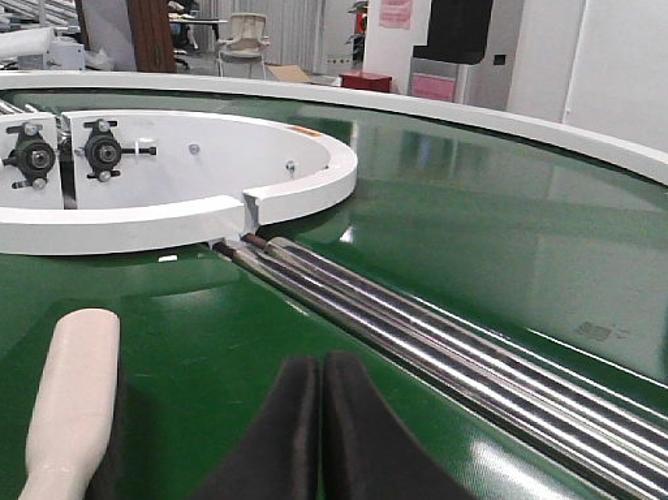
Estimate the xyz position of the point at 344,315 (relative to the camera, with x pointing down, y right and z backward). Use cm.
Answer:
(5.6, 0.9, -54.5)

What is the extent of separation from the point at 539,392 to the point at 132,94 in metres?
1.378

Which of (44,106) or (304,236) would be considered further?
(44,106)

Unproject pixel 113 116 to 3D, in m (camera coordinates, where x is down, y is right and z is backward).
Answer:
(-0.233, -0.382, -1.112)

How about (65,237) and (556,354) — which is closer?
(556,354)

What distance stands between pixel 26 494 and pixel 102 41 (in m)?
2.287

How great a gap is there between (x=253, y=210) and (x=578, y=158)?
0.754 meters

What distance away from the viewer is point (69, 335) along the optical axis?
1.229 feet

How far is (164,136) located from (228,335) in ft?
2.407

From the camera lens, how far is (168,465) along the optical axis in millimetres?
363

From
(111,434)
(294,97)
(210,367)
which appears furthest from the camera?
(294,97)

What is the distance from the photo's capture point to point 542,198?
0.936 m

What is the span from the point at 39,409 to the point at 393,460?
0.279 m

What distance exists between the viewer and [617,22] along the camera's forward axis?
3.413 m

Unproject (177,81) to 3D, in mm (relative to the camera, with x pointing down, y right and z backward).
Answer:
(-439, -406, -1664)

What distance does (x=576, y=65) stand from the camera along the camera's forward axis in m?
3.607

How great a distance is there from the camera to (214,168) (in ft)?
3.791

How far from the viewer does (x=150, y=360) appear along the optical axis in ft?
1.510

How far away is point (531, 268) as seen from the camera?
2.222 ft

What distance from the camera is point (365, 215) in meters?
0.809

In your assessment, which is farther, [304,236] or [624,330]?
[304,236]

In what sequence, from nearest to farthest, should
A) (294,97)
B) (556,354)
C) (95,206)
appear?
(556,354) < (95,206) < (294,97)

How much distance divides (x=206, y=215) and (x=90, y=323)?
279mm
